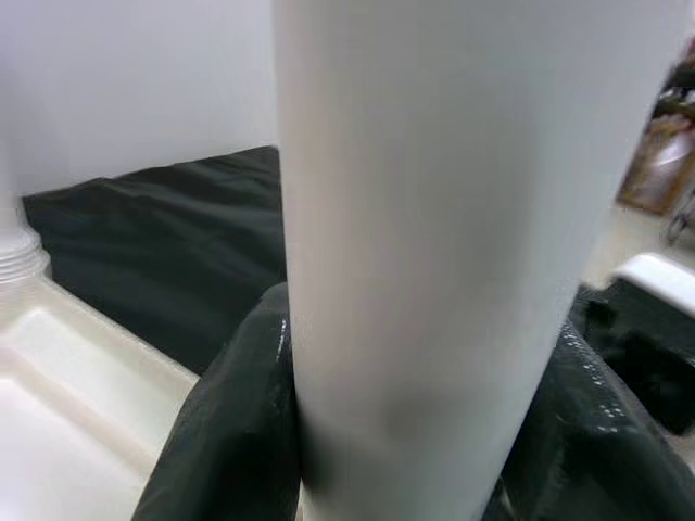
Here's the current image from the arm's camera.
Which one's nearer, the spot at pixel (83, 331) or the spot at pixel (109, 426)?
It looks like the spot at pixel (109, 426) is nearer.
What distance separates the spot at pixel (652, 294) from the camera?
The spot at pixel (652, 294) sits about 12.4 centimeters away.
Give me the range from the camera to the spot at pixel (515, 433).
6.2 centimeters or so.
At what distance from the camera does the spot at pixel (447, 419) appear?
Depth: 5.5 centimeters.
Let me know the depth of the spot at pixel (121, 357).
The depth is 30.9 centimeters.
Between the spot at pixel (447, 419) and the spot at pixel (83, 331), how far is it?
34.6 centimeters or so.
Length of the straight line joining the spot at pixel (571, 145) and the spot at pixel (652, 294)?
Around 10.3 centimeters.
